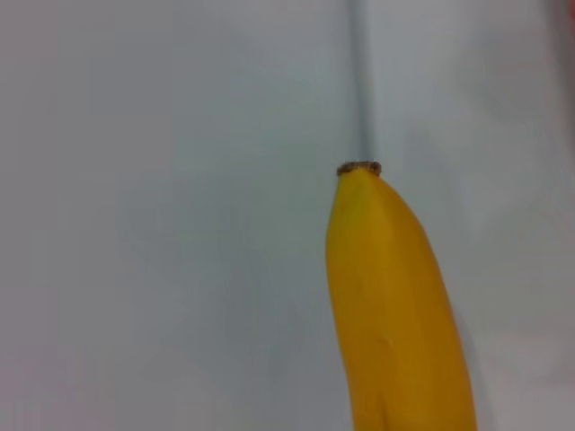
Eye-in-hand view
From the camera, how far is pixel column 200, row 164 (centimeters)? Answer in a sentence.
The depth of pixel column 200, row 164 is 31.7 centimeters.
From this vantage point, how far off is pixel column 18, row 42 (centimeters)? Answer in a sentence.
Pixel column 18, row 42 is at a depth of 33.7 centimeters.
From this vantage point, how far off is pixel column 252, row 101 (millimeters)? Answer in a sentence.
From the viewpoint of this photo, pixel column 252, row 101 is 315 millimeters away.
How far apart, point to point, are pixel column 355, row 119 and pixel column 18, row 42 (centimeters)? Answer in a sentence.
Pixel column 355, row 119 and pixel column 18, row 42 are 21.0 centimeters apart.
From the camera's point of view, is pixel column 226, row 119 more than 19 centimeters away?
yes
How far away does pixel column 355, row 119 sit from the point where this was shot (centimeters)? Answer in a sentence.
Relative to the camera, pixel column 355, row 119 sits at a depth of 30.7 centimeters.
